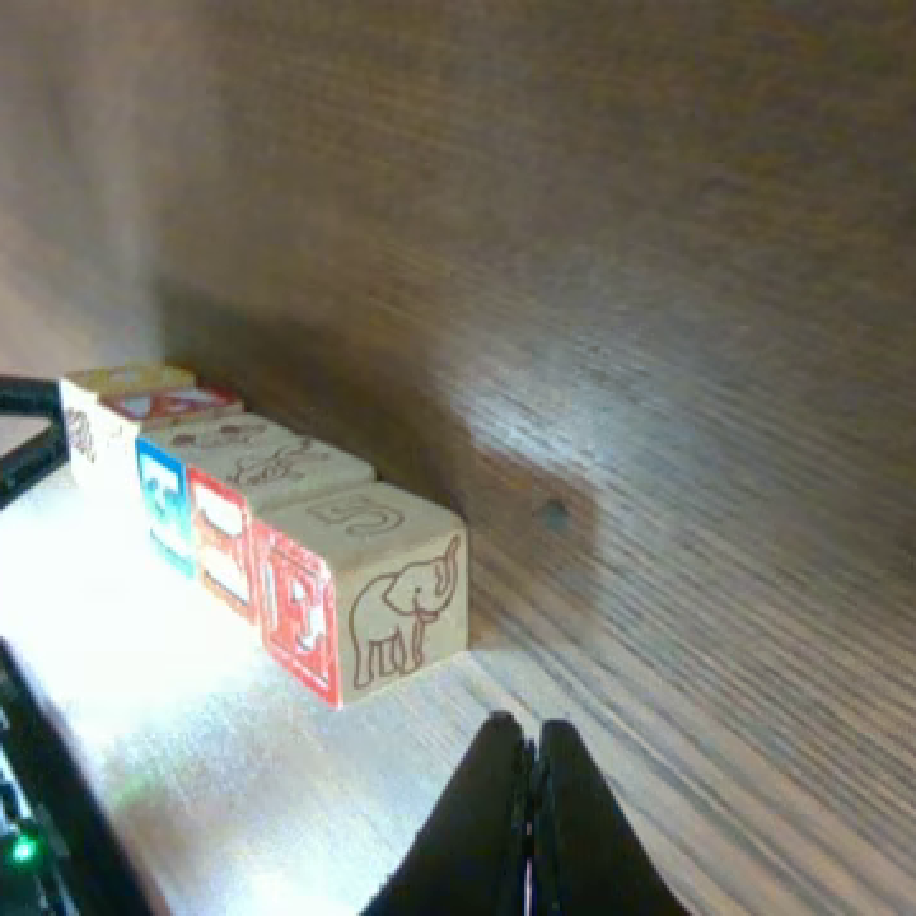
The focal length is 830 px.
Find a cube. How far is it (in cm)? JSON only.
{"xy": [365, 548], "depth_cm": 14.9}
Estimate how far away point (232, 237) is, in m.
0.208
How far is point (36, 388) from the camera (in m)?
0.245
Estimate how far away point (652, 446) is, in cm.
12.3
